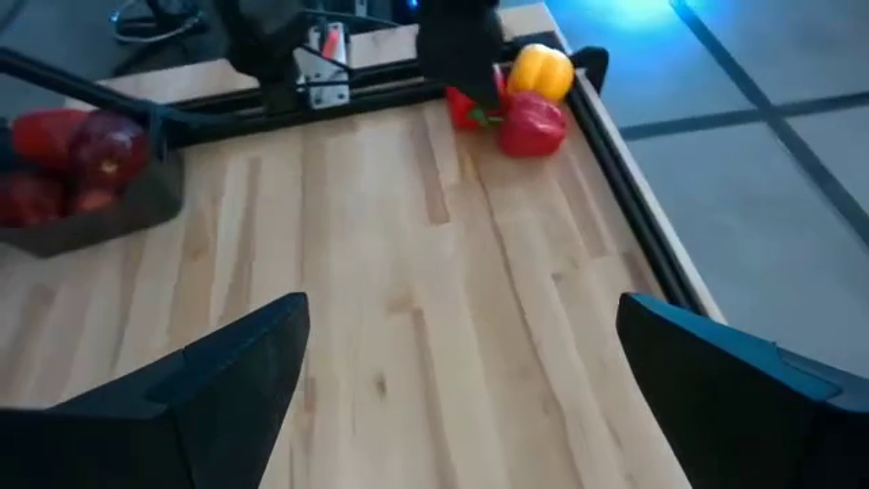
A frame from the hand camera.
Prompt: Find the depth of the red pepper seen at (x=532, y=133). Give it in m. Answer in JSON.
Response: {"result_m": 0.497}

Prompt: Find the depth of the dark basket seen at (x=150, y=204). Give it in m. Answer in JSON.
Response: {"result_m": 0.501}

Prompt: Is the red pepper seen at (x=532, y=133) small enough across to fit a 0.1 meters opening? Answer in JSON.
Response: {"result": true}

